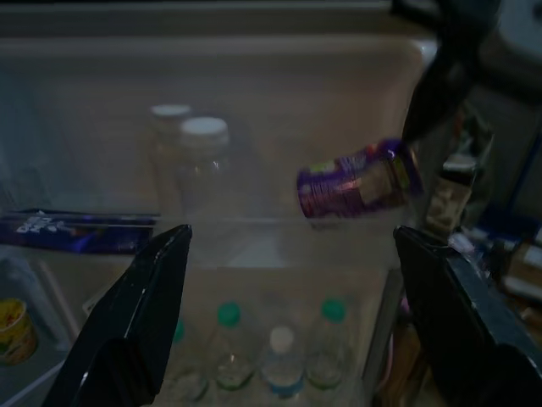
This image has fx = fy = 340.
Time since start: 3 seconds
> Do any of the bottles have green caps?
Yes, some do.
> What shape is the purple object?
A cylinder
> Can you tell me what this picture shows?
A dim view from a gripper facing what looks like an open fridge, with clear bottles, a purple cylindrical container and a blue package on its shelves.
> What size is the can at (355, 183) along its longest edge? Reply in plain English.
My estimate is 9.3 centimeters.
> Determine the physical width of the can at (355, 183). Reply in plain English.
About 5.0 centimeters, judging by the image.
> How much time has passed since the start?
3 seconds have passed since the start.
